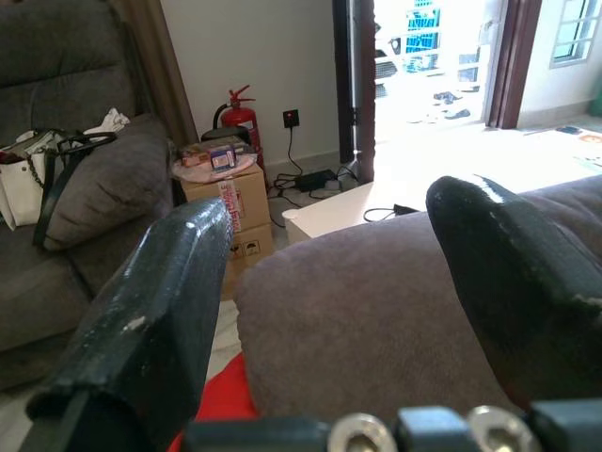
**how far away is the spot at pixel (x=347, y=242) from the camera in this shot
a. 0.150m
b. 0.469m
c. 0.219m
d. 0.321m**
b

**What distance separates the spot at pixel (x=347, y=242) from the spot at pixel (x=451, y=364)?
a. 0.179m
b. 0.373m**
a

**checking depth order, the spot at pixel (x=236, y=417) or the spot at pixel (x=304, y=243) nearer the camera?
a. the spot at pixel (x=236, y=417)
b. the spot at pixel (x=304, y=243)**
a

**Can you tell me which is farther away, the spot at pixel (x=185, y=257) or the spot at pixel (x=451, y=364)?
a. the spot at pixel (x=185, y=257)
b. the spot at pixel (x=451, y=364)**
b

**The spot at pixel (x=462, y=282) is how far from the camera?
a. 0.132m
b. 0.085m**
b

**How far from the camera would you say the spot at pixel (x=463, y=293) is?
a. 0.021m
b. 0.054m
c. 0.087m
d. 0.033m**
c

